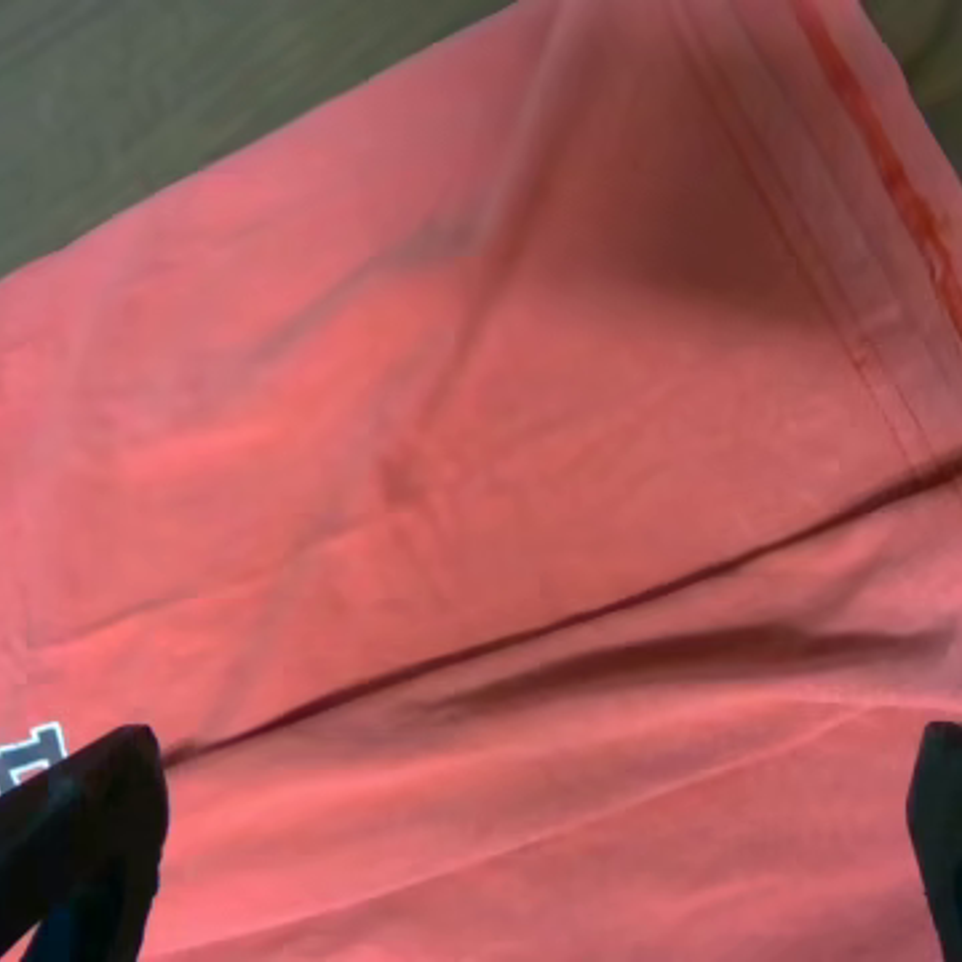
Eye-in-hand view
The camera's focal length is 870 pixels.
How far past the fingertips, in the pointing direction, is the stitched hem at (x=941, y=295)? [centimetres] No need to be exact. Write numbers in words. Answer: seventeen centimetres
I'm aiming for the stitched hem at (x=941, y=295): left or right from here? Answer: right
